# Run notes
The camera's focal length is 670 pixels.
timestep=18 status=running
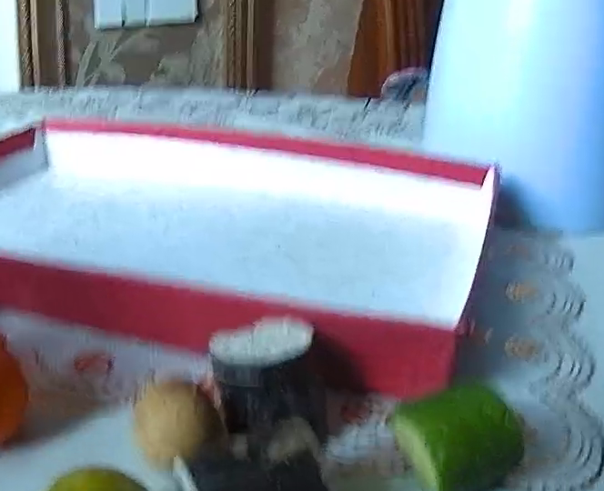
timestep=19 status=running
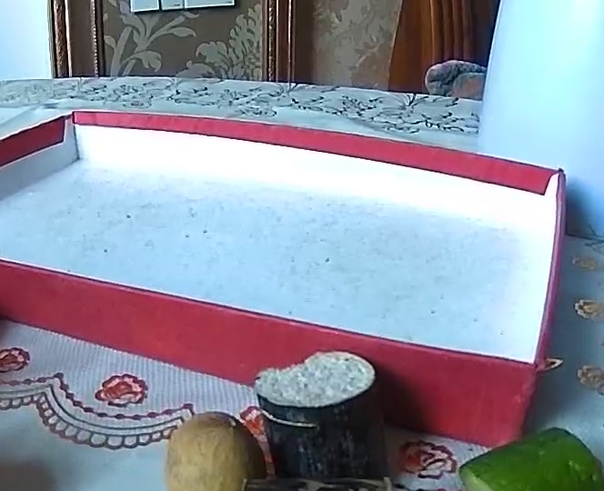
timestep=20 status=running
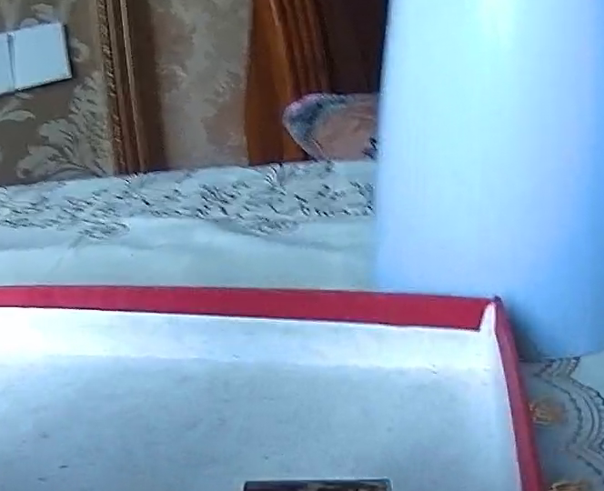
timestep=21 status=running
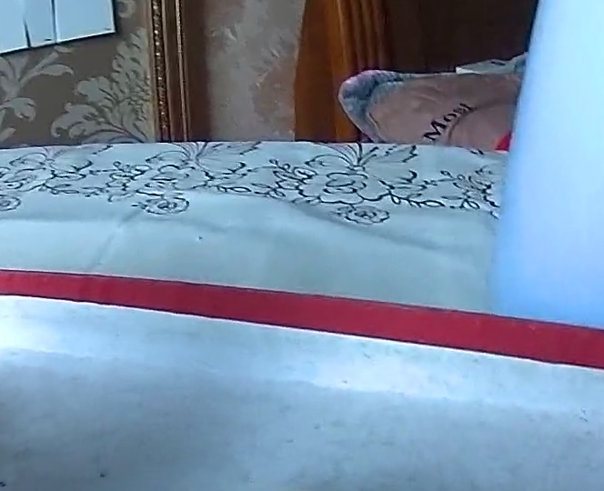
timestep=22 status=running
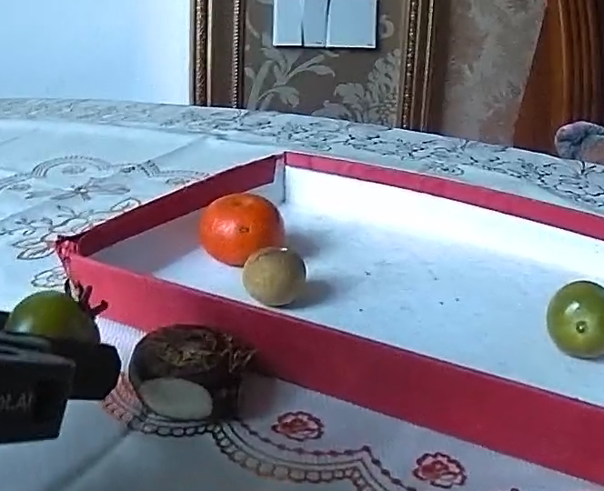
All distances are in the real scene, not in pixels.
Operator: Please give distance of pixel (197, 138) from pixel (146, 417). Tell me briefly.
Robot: Best guess: 42.6 cm.
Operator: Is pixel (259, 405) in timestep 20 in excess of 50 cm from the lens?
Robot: Nope.
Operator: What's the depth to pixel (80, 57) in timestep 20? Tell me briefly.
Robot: 100.0 cm.
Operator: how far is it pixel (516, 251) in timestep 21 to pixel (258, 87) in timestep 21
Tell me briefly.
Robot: Around 94.3 cm.
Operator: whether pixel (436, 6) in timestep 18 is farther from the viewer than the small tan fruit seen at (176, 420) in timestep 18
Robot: Yep.
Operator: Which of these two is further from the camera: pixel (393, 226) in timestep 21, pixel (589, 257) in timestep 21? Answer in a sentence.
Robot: Pixel (393, 226) in timestep 21 is the farther one.
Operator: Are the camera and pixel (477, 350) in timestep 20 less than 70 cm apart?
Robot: Yep.
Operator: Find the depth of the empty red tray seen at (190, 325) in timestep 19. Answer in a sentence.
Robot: That's 22.2 cm.
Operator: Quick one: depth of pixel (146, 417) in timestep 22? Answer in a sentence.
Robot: I'd estimate 23.8 cm.
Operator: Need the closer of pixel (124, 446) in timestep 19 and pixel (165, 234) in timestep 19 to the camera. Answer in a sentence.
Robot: Pixel (124, 446) in timestep 19 is nearer the lens.
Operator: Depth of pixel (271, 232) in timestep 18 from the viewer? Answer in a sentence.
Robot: The depth is 36.0 cm.
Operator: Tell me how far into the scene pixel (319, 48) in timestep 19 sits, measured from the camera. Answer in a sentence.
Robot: Pixel (319, 48) in timestep 19 sits about 126.6 cm away.
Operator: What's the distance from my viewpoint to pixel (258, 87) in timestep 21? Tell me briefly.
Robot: Around 116.7 cm.
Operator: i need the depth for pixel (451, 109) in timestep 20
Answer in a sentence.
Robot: The depth is 29.4 cm.
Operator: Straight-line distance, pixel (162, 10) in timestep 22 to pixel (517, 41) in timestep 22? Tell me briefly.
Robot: approx 68.6 cm
